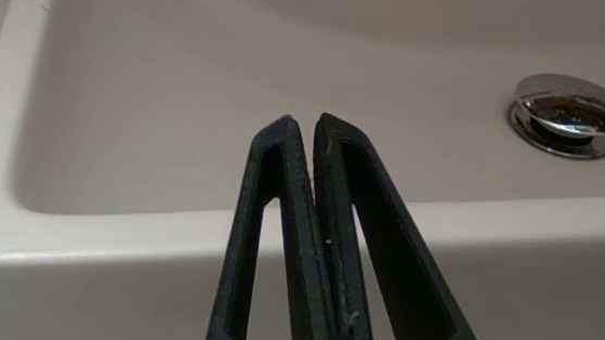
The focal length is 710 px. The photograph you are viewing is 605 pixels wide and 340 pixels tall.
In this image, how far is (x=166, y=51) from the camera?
1.221ft

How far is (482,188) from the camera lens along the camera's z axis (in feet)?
1.241

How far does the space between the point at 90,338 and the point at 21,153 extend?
2.01 inches

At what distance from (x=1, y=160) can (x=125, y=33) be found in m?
0.187

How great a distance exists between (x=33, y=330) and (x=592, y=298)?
0.474ft

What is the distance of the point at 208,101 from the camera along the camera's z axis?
1.187ft

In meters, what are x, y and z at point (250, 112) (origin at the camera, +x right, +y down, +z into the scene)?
(-0.029, -0.030, 0.371)

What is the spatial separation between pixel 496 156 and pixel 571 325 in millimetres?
217

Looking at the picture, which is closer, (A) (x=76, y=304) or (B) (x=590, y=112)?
(A) (x=76, y=304)

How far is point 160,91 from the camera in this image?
0.344 meters

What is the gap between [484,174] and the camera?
389mm

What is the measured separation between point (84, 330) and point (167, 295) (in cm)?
2.3

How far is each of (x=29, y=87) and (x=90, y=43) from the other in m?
0.100

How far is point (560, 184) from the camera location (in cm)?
39.3

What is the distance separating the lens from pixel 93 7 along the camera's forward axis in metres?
0.307

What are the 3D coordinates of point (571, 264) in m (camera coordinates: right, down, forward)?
(0.067, 0.024, 0.184)

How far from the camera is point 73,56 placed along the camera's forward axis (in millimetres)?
252

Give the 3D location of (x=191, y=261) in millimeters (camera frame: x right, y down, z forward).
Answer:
(-26, 21, 162)

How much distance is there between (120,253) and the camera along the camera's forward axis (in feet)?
0.518

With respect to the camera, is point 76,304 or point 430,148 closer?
point 76,304
